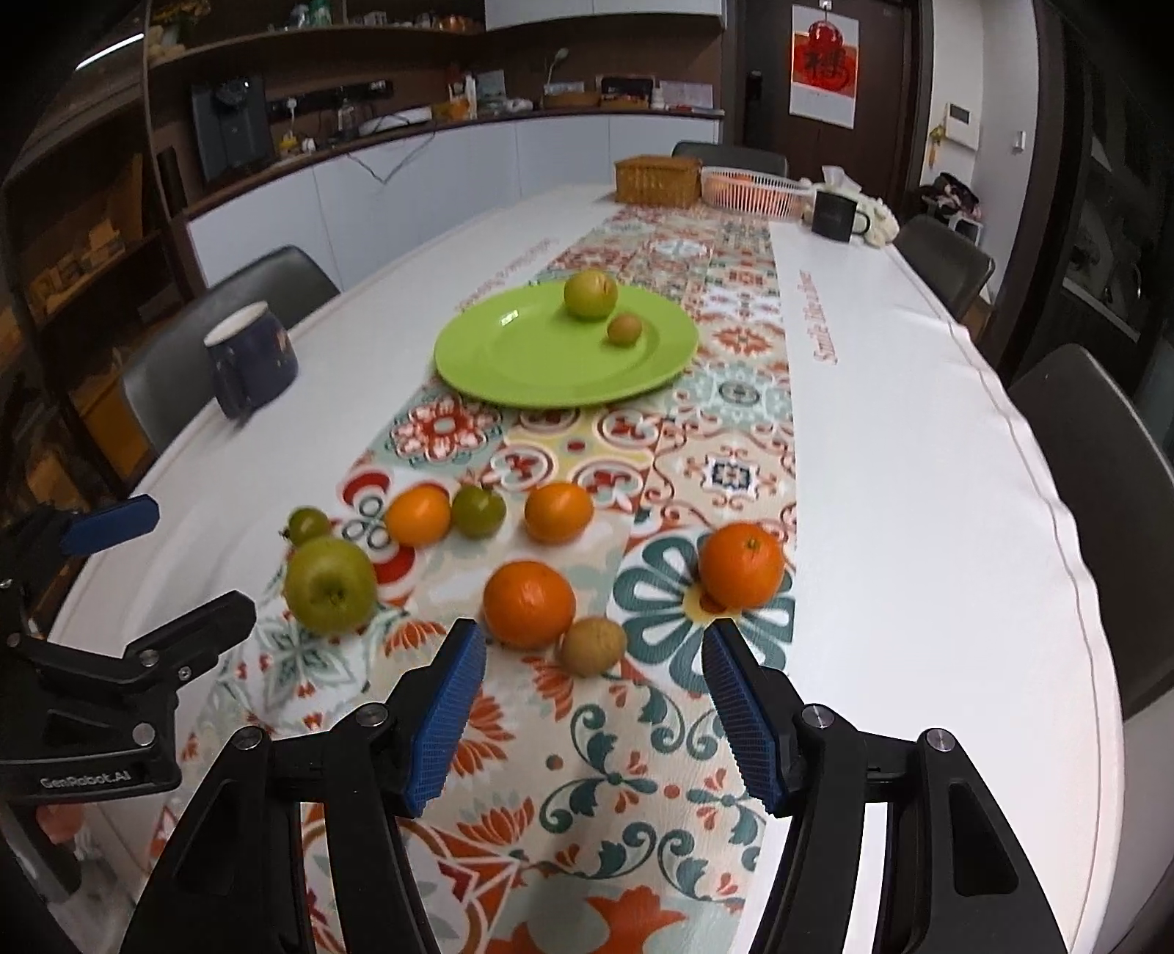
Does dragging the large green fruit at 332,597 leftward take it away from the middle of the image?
yes
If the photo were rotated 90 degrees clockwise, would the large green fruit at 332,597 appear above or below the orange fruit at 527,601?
above
